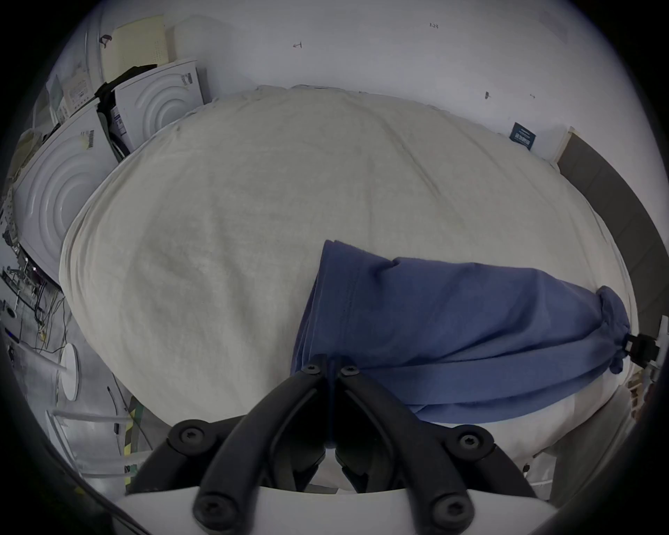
what is distance of point (409, 300) to the camera -> approximately 136 mm
Which is nearer to the camera, would you say: point (212, 313) or point (247, 256)? -> point (212, 313)
If you measured straight from point (247, 256) to point (382, 110) with a ruler, what would you get? -> approximately 504 mm
Estimate the camera's range to point (477, 155). -> approximately 304 mm
Estimate the distance that separates point (452, 396) and point (434, 185). -> approximately 231 mm
